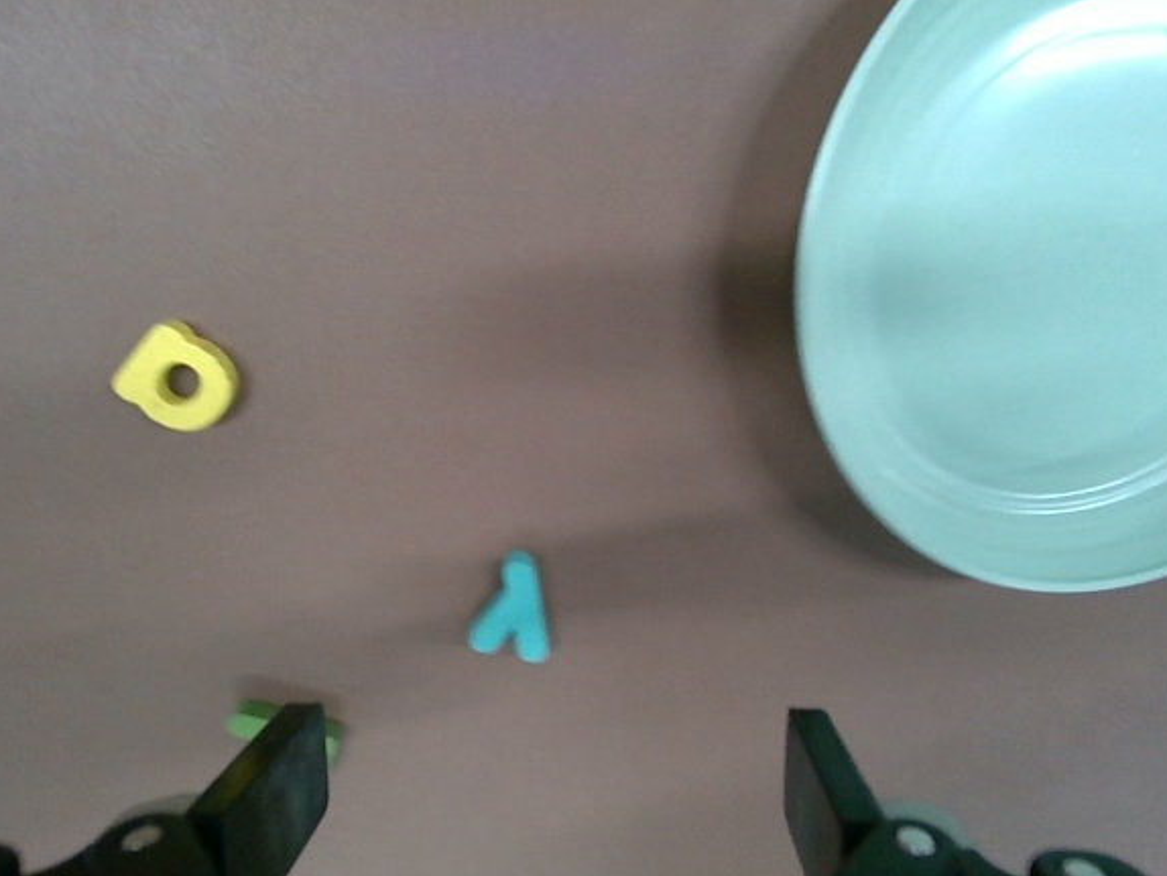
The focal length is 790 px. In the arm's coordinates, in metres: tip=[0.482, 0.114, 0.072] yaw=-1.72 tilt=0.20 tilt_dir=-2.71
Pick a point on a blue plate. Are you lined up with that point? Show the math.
Blue plate: at (1027, 283)
Going straight down, the gripper lands at: (546, 560)
Gap right in the image ≈ 0.141 m
Gap up in the image ≈ 0.082 m
Image right, in the arm's axes = (cos(yaw), sin(yaw)) = (cos(-1.72), sin(-1.72)) = (-0.149, -0.989)
Image up, in the arm's axes = (-sin(yaw), cos(yaw)) = (0.989, -0.149)
Move = gap right × image right + gap up × image up = 0.141 × (-0.149, -0.989) + 0.082 × (0.989, -0.149) = (0.060, -0.152) m
Target = tip + move = (0.482, 0.114) + (0.060, -0.152) = (0.542, -0.038) m
Length of the move = √(0.060² + (-0.152)²) = 0.163 m
Lined up (within 0.02 m)? 0.163 ≥ 0.02, so no
